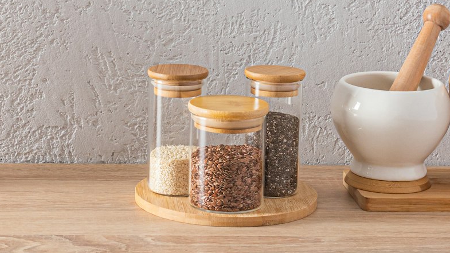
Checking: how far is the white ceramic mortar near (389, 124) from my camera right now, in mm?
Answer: 1235 millimeters
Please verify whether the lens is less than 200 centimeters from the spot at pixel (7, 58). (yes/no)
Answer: Yes
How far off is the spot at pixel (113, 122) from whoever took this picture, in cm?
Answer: 138.4 centimeters
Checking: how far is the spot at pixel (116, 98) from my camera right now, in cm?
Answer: 138.1 centimeters
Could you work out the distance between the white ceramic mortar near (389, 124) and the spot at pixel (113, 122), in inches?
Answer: 12.0 inches
